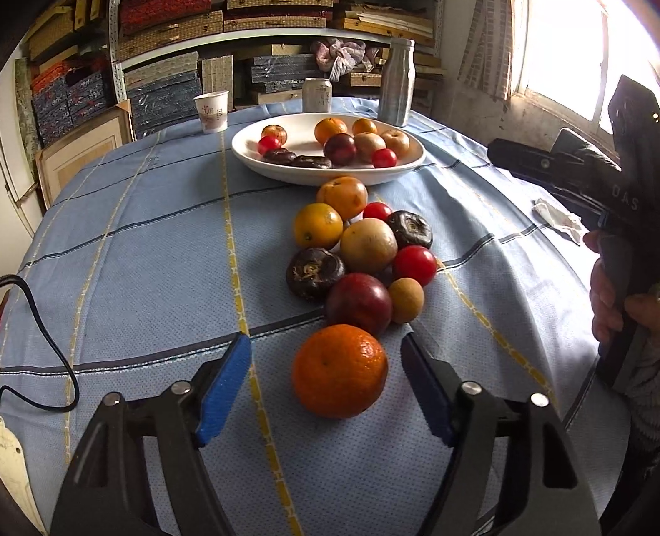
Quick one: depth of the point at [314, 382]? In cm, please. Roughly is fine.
I'd estimate 10 cm.
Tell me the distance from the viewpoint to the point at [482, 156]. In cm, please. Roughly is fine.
About 40 cm from the camera.
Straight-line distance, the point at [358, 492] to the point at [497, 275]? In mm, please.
Close to 188 mm.
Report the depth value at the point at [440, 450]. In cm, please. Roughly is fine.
Estimated at 10 cm.
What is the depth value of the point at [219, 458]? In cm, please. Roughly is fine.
The camera is 10 cm from the point at [219, 458].
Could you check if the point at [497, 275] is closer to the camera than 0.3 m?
yep
